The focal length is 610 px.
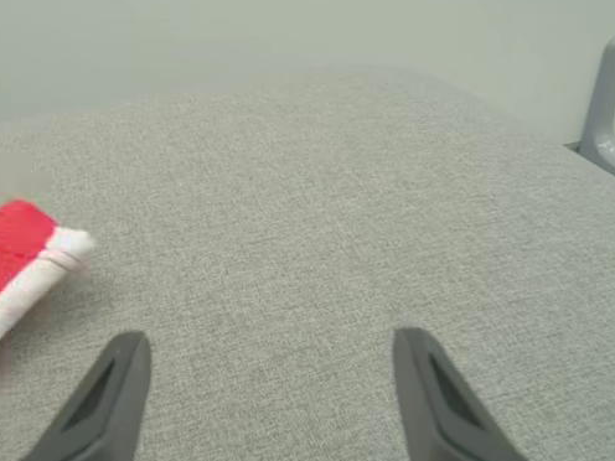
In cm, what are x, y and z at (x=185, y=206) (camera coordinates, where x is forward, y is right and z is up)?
(32.1, -6.4, 1.2)

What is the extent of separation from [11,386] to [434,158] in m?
0.264

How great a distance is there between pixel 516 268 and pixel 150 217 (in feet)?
0.583

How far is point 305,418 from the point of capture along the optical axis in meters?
0.211

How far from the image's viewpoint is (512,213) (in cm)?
32.2

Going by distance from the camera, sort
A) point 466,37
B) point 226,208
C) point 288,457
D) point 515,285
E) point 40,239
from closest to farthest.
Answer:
1. point 288,457
2. point 40,239
3. point 515,285
4. point 226,208
5. point 466,37

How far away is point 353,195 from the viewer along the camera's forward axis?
0.332 meters

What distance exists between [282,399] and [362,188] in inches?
6.03

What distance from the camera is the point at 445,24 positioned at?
0.889 meters

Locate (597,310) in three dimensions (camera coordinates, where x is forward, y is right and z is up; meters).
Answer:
(0.262, 0.119, -0.034)

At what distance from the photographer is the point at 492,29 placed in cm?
91.7

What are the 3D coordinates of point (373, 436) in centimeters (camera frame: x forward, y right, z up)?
(20.6, 2.3, -7.1)

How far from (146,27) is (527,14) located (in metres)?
0.530

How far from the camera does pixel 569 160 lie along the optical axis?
0.385 metres

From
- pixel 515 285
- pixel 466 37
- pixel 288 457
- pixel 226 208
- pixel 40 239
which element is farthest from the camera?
pixel 466 37

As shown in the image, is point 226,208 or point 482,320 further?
point 226,208

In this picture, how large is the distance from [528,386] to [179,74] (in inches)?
26.48

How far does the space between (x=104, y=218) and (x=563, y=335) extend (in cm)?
22.0

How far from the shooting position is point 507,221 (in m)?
0.315

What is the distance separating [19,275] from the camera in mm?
225

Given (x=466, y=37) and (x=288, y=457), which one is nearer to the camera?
(x=288, y=457)

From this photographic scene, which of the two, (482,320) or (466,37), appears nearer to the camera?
(482,320)

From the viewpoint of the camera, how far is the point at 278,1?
0.798m
